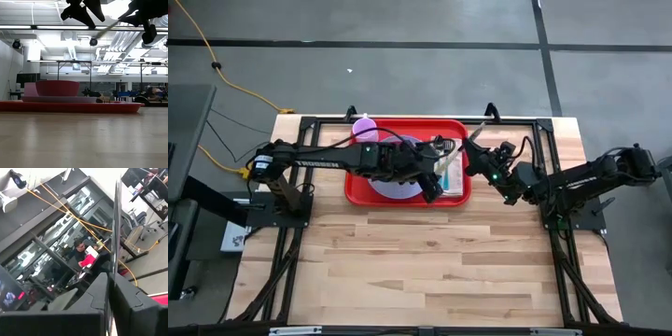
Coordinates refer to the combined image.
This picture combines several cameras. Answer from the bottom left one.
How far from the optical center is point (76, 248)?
11.370ft

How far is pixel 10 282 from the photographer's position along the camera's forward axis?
97.0cm

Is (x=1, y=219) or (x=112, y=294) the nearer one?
(x=112, y=294)

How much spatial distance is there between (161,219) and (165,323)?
4020 mm

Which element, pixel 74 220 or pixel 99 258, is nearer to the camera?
pixel 99 258

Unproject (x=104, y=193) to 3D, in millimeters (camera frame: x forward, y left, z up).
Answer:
(4610, -629, 1799)

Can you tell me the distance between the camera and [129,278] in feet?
9.906

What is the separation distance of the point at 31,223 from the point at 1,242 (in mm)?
786

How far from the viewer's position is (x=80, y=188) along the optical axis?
4.408 m

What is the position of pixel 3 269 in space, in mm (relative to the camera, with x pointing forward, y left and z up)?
(942, 490, -106)

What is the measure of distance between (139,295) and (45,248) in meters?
3.792

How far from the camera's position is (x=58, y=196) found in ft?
13.427

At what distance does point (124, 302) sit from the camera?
6.6cm

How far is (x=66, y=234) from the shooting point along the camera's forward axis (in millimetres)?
3945

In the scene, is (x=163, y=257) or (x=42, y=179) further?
(x=42, y=179)

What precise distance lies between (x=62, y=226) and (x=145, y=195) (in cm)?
213.9

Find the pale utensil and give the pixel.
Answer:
(116, 238)

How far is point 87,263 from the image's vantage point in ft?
8.673
